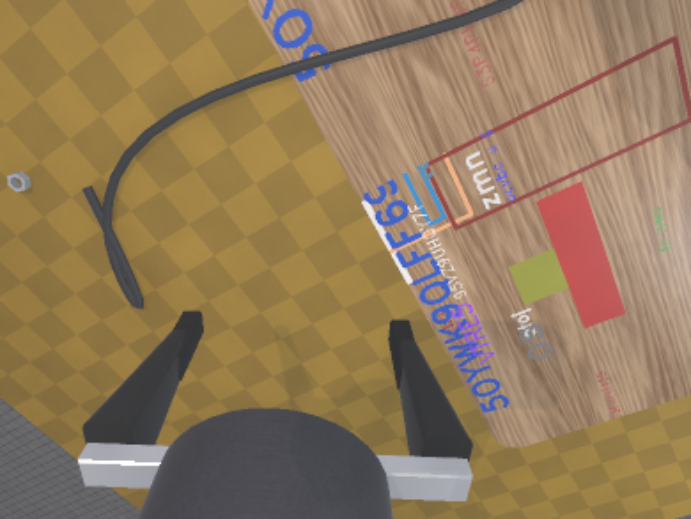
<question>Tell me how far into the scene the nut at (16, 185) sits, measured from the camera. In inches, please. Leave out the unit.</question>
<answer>9.5</answer>
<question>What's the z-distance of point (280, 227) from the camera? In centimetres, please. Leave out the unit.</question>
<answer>25.6</answer>
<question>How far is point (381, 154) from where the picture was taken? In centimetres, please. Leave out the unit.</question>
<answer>23.4</answer>
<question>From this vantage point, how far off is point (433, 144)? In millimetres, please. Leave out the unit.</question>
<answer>232</answer>
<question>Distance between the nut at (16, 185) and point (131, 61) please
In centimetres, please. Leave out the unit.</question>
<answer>10.2</answer>
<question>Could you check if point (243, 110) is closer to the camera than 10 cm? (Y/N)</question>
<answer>N</answer>
